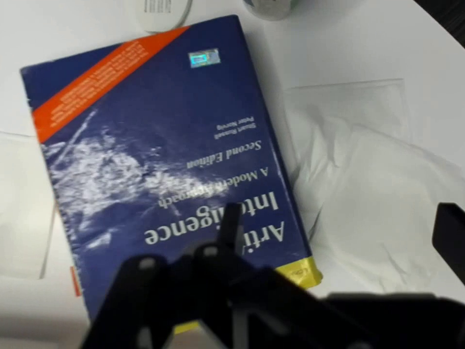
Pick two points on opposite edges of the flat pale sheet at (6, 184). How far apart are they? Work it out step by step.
Actual span ≈ 12.8 cm
Opposite edges: (6, 132), (6, 276)
Span in the image = 276 − 132 = 144 px
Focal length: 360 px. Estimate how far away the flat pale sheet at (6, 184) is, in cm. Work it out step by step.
Distance from the camera = focal length × actual span ÷ span in the image = 360 × 12.8 ÷ 144 = 32.0 cm
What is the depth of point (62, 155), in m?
0.283
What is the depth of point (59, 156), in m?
0.283
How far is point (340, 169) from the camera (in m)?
0.348
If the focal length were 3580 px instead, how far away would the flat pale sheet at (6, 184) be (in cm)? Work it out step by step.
Distance from the camera = focal length × actual span ÷ span in the image = 3580 × 12.8 ÷ 144 = 318.2 cm
